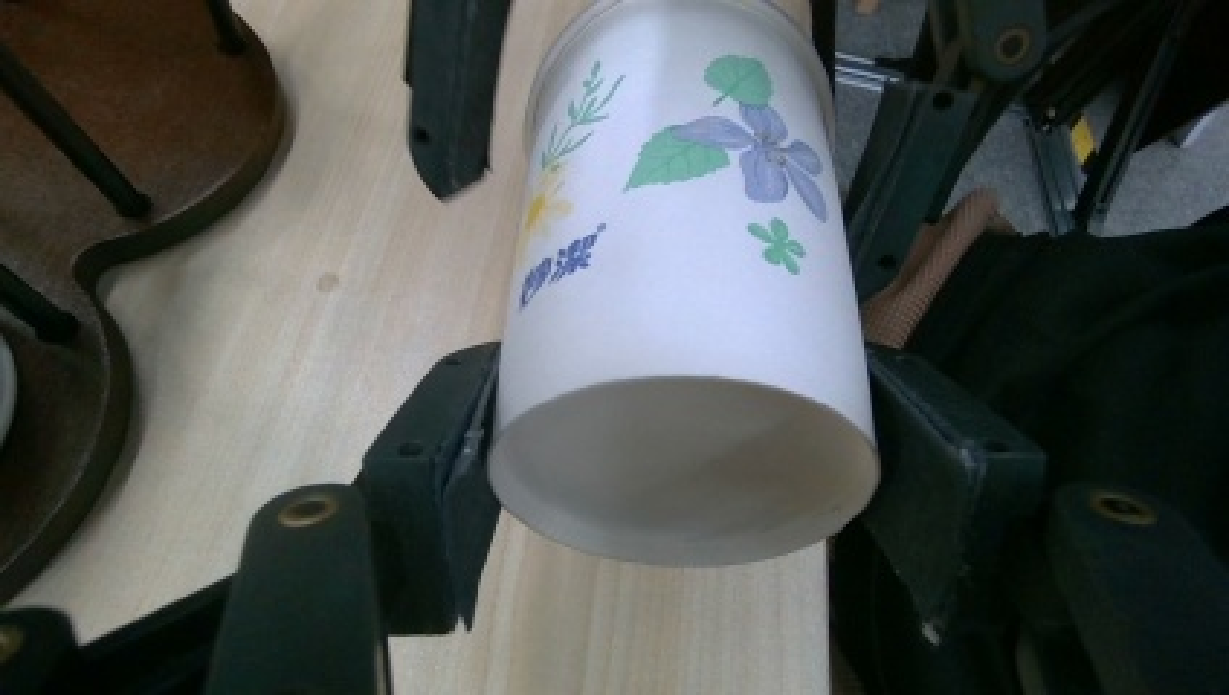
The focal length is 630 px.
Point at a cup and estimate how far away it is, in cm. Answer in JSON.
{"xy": [682, 291], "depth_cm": 6.7}
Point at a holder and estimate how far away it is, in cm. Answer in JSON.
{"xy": [131, 131], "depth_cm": 17.8}
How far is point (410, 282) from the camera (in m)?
0.184
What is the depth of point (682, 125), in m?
0.079
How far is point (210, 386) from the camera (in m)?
0.162
